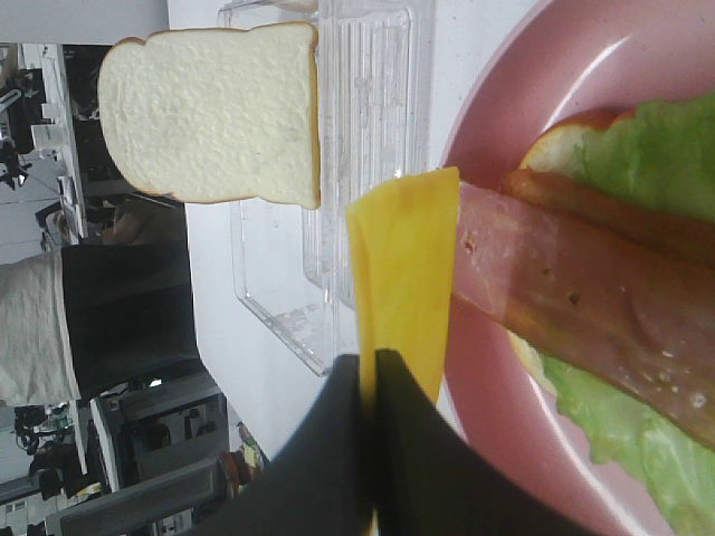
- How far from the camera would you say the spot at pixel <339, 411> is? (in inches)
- About 3.5 in
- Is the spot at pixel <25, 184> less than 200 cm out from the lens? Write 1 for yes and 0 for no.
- 0
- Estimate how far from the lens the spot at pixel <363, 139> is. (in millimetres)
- About 306 mm
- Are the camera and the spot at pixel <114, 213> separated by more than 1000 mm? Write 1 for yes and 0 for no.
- 1
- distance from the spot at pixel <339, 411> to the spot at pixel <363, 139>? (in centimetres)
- About 23.3 cm
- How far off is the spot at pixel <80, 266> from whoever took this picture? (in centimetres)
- About 137.5 cm
